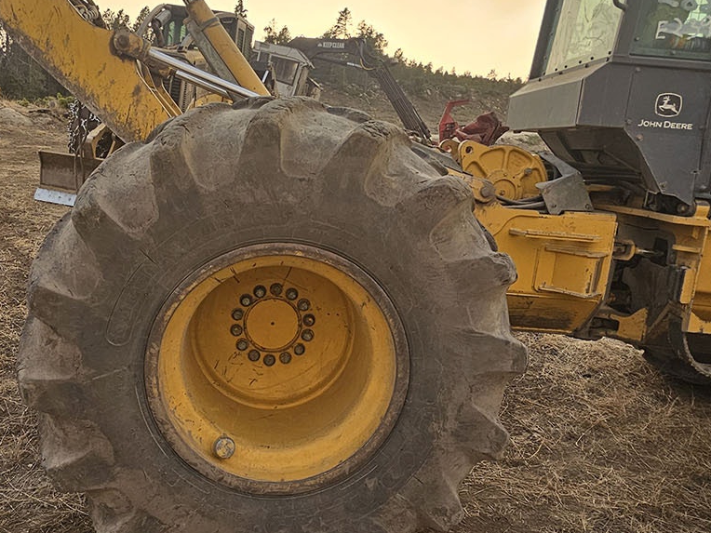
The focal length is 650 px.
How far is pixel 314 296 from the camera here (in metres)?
2.33

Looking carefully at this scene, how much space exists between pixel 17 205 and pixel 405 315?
7766 millimetres

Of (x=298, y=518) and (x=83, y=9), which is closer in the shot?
(x=298, y=518)

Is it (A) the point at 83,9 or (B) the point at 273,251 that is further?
(A) the point at 83,9

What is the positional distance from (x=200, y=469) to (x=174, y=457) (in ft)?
0.29

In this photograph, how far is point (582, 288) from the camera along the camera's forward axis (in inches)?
125

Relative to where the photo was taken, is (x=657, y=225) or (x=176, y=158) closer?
(x=176, y=158)

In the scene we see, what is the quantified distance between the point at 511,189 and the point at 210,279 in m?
2.31

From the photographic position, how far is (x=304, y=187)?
6.44 ft

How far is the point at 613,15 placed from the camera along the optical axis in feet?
10.2

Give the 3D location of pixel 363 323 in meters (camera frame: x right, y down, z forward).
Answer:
(0.02, 0.18, 2.17)

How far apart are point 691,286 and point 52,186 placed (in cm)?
600

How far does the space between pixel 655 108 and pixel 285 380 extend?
2014 mm

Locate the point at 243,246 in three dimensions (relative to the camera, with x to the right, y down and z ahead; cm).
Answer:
(-35, -6, 197)

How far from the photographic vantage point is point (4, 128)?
16274 mm

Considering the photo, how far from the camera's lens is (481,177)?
12.1ft

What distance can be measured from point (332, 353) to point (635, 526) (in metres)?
1.56

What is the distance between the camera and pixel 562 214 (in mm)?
3154

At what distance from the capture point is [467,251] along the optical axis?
2083 millimetres

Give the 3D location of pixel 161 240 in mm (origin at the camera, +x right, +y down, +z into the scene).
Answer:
(-583, -78, 1899)

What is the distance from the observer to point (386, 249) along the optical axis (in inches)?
79.6
